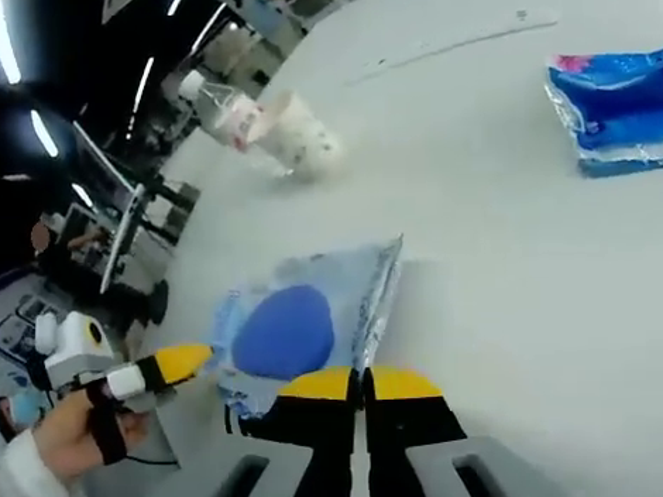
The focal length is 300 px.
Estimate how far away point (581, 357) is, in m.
0.097
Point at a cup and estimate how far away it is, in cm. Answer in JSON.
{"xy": [291, 134], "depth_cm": 26.5}
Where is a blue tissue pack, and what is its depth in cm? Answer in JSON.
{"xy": [311, 318], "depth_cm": 18.4}
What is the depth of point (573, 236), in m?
0.125
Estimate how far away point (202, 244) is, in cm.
48.5
